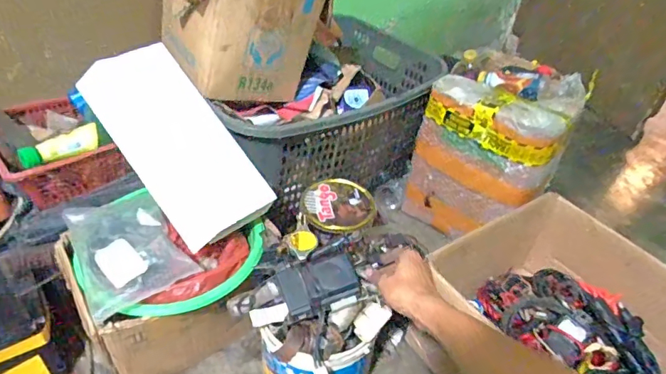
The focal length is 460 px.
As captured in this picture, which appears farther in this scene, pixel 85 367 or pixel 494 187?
pixel 494 187

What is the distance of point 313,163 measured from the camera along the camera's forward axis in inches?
35.31

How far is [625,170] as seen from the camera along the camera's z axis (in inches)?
54.78

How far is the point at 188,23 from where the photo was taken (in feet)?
2.57

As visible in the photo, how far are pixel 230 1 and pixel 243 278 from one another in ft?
1.40

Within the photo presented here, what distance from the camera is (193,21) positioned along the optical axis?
77.5 centimetres

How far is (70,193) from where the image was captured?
74.1 centimetres

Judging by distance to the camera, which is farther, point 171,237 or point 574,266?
point 574,266

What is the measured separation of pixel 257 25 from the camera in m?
0.76

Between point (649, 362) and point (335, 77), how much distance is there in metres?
0.75

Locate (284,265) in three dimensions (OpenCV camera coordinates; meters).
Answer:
(-0.066, 0.108, 0.630)

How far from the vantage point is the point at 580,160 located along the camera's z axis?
53.83 inches

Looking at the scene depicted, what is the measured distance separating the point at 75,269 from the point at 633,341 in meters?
0.85

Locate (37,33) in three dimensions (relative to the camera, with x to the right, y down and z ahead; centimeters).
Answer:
(-53.4, -27.8, 82.4)

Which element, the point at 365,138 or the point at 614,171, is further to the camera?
the point at 614,171

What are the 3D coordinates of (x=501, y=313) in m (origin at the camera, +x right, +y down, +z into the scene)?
(0.290, 0.219, 0.788)

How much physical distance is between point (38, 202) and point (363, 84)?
65.1 centimetres

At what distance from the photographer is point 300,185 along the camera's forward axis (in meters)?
0.90

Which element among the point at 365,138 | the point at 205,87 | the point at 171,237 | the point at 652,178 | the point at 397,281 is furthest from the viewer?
the point at 652,178

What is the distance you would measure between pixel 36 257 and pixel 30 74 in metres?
0.35

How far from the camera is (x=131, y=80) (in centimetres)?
75.0

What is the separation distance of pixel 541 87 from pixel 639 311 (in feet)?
1.50

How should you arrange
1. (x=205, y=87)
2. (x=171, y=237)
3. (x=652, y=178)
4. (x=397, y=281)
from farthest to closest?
(x=652, y=178) → (x=205, y=87) → (x=171, y=237) → (x=397, y=281)
